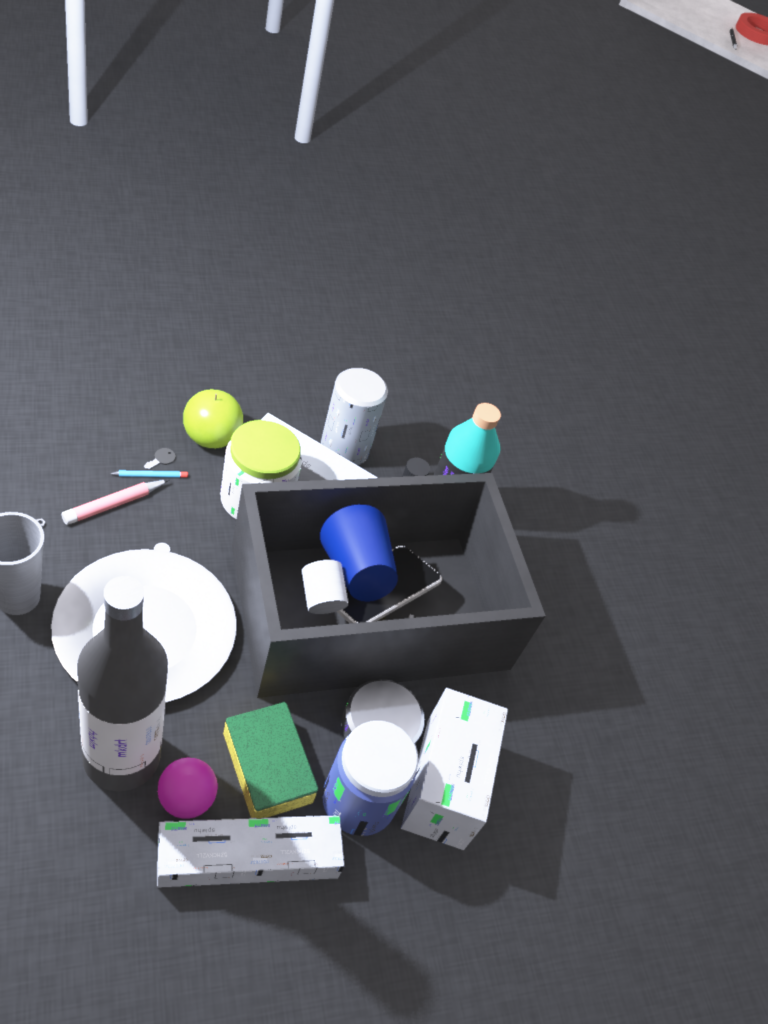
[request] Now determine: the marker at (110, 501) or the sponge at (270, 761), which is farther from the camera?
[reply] the marker
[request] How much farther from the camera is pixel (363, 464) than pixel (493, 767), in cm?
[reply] around 31.8 cm
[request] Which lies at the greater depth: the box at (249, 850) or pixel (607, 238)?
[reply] pixel (607, 238)
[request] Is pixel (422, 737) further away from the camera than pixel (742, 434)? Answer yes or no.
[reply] no
